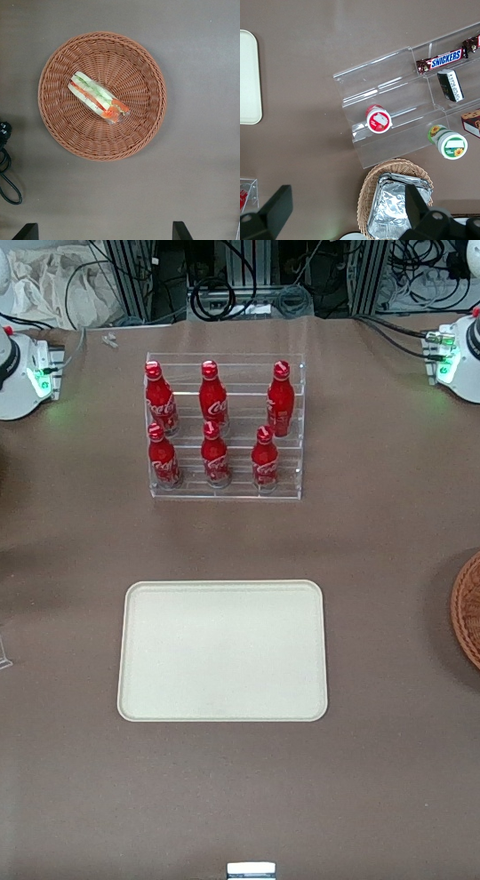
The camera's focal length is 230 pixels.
Between pixel x=61, y=209 and the round reddish-brown woven wicker basket located at x=65, y=70, the distance is 37.5 cm.
Straight-line distance, pixel x=6, y=152 to pixel x=191, y=163: 48.2 cm.
The camera is separated from the round reddish-brown woven wicker basket located at x=65, y=70 by 57.1 cm.
The photo places pixel x=163, y=128 at a depth of 59.9 cm.
The range from the camera to pixel x=88, y=25 is 56.9 cm.
Going straight from pixel x=8, y=219 to pixel x=88, y=25 covers 56.2 cm.
Relative to the camera, pixel x=6, y=152 sits at a depth of 61.5 cm.
